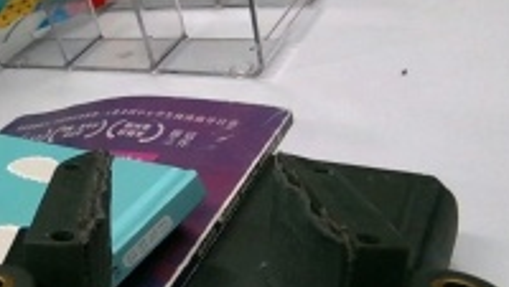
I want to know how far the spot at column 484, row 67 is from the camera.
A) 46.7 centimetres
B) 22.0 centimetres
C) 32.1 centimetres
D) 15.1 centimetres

C

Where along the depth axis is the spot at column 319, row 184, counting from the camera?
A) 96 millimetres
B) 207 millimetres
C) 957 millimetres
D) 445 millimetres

A

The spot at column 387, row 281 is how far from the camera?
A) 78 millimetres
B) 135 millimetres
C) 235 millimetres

A

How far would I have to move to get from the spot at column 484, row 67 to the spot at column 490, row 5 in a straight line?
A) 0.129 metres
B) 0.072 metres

B

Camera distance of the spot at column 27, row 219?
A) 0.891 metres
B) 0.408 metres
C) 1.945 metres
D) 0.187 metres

D

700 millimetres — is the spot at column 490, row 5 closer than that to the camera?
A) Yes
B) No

A

